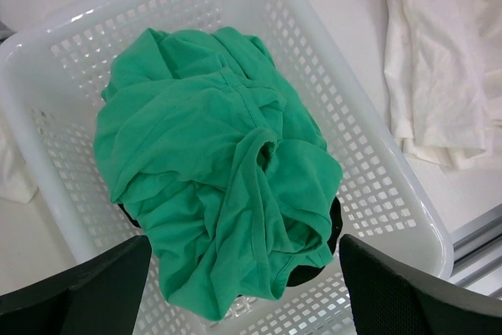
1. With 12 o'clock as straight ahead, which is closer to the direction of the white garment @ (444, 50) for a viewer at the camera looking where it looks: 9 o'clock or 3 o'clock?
3 o'clock
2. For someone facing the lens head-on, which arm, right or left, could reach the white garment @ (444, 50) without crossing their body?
left
